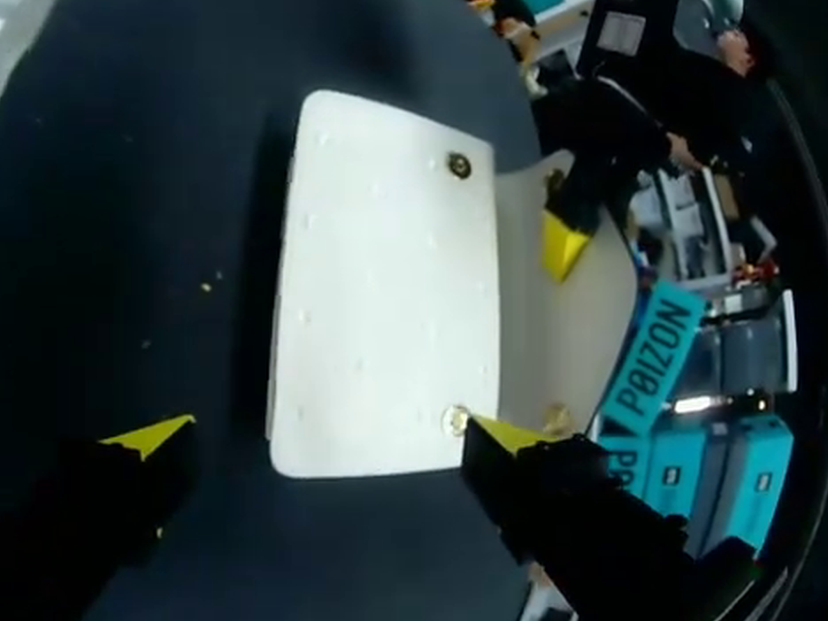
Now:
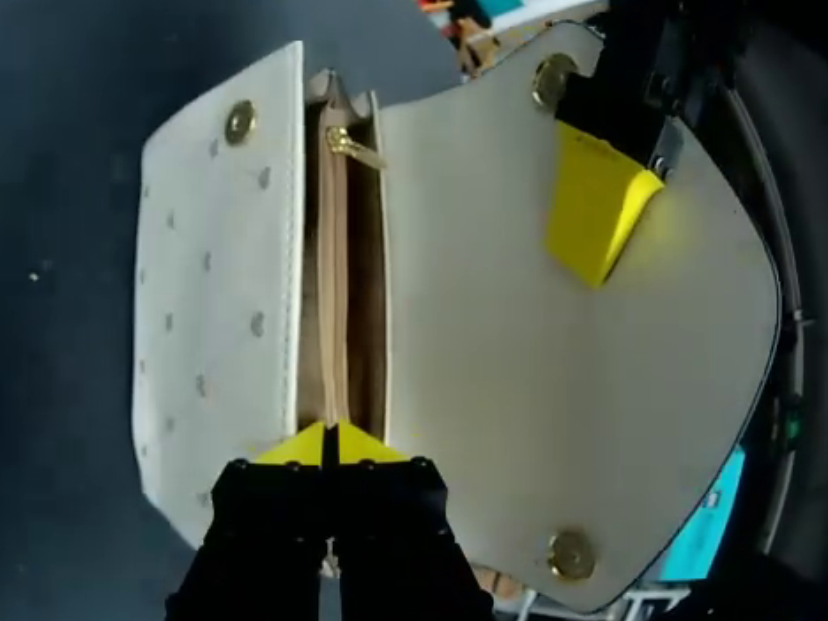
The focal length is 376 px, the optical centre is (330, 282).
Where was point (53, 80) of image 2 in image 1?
[194, 86]
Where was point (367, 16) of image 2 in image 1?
[441, 26]
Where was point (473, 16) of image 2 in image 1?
[517, 16]
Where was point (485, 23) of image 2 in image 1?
[530, 21]
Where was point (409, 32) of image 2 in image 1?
[475, 39]
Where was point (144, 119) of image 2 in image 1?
[287, 128]
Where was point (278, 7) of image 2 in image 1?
[373, 21]
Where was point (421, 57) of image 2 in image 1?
[489, 63]
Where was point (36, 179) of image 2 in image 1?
[194, 182]
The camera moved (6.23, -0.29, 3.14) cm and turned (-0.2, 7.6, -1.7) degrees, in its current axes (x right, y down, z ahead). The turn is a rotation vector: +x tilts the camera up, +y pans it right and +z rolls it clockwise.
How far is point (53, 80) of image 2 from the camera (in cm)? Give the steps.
Match in image 1: (194, 86)
Lens distortion: too large to triangulate
Estimated depth ≈ 16.0 cm
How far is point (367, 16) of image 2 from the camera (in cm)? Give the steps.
Match in image 1: (441, 26)
Lens distortion: too large to triangulate
Estimated depth ≈ 41.9 cm
